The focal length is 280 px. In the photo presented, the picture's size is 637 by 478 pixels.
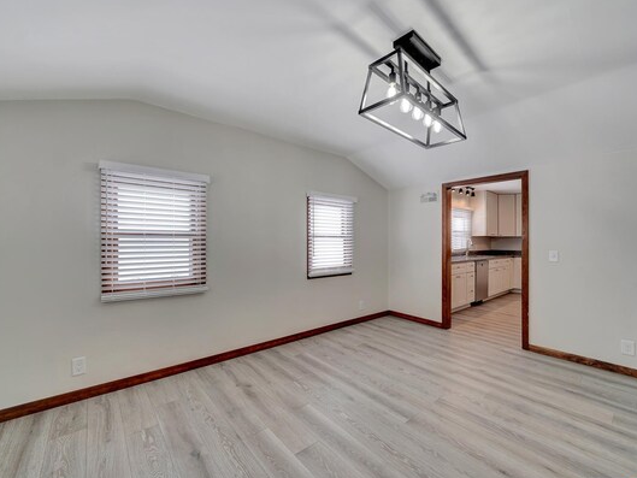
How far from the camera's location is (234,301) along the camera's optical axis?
2974 mm

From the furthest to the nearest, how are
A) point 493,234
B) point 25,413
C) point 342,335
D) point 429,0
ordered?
point 493,234, point 342,335, point 25,413, point 429,0

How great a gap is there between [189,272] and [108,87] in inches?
66.4

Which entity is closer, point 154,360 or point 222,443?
point 222,443

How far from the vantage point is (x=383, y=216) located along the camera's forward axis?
484 centimetres

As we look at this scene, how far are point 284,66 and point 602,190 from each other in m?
3.30

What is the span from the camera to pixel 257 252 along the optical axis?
3.17 metres

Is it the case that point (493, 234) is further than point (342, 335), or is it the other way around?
point (493, 234)

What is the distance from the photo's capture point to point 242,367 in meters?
2.75

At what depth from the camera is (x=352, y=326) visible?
420 cm

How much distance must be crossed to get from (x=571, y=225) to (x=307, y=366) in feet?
10.4

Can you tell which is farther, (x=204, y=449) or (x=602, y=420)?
(x=602, y=420)

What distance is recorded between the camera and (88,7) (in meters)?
1.26

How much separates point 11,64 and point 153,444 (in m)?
2.48

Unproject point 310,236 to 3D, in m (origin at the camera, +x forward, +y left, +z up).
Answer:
(3.74, 0.14, 0.03)

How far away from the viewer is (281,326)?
134 inches

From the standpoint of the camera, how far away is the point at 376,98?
256 centimetres

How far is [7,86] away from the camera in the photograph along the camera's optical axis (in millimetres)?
1674

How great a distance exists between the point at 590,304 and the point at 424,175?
2.32 meters

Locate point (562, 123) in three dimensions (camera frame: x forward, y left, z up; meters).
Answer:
(2.86, -2.27, 1.08)

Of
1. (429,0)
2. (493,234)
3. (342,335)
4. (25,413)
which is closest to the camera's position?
(429,0)

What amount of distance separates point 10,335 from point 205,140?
227cm

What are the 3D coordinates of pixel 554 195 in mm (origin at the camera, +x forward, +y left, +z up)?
(3317, -2559, 468)
